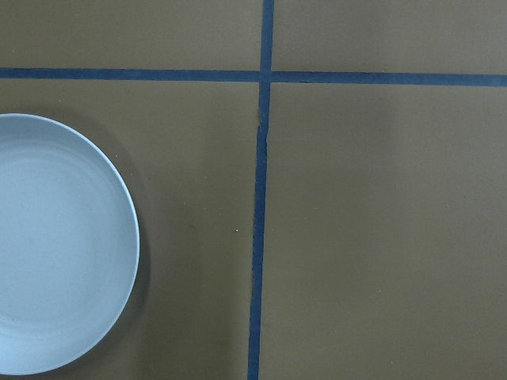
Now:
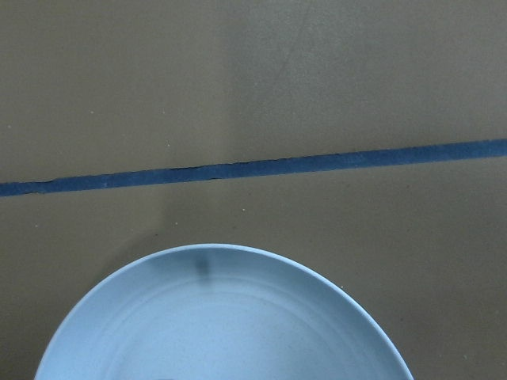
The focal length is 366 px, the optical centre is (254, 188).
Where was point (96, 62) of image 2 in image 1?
out of view
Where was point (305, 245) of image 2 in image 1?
[96, 127]
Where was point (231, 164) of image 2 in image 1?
[53, 68]
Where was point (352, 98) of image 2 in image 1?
[136, 32]
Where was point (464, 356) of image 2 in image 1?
[183, 203]
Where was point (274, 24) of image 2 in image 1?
out of view
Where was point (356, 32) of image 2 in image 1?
out of view
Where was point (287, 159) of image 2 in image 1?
[91, 69]
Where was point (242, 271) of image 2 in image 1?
[47, 137]
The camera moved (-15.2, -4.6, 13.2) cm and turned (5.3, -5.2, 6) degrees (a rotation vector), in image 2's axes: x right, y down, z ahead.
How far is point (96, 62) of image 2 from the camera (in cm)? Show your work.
In image 1: out of view, so can't triangulate
Depth ≈ 25.9 cm
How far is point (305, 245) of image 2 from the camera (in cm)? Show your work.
In image 1: (96, 127)
Lens distortion: small
With the camera's turn undone = (96, 127) rotated by (-5.3, 5.2, -6) degrees = (132, 177)
Parallax in x = 132 − 305 = -173 px
Pixels from centre = 132 − 254 = -122 px
Depth = (focal length × move right − pixels from centre × move ahead) ÷ parallax = (366 × (-15.2) − (-122) × 13.2) ÷ (-173) = (-5563.2 − (-1610.4)) ÷ (-173) = -3952.8 ÷ (-173) = 22.8 cm
